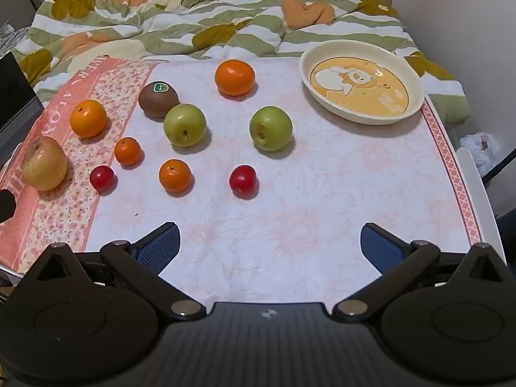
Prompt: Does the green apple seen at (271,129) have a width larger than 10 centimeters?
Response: No.

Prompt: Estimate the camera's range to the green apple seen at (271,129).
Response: ~32.0 centimeters.

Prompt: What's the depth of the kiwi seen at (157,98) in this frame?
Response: ~36.4 centimeters.

